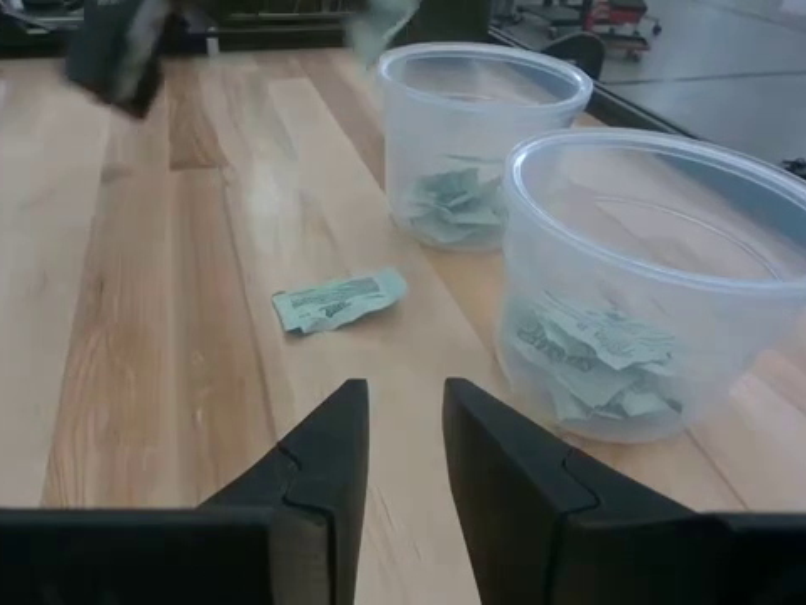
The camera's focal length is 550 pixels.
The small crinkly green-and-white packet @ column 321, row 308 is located 154 mm from the end effector's fingertips.
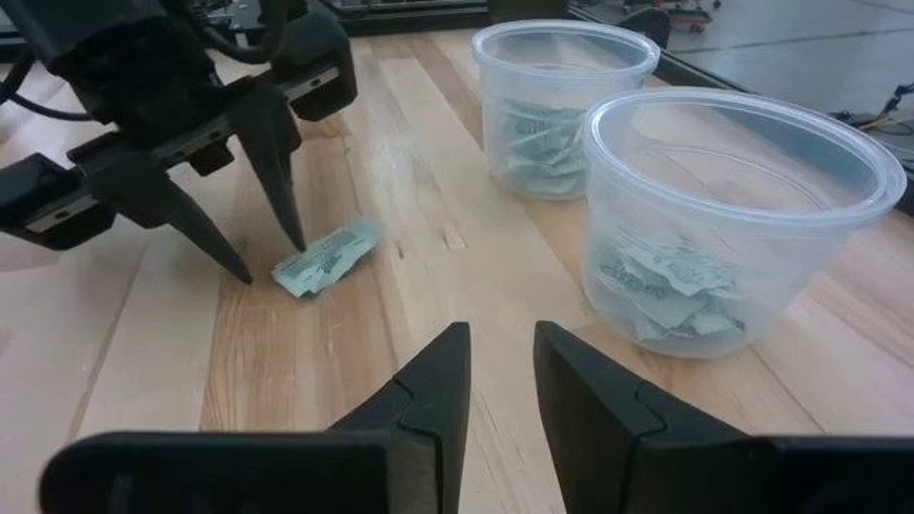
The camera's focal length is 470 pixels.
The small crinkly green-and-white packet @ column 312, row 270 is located 162 mm from the end effector's fingertips.
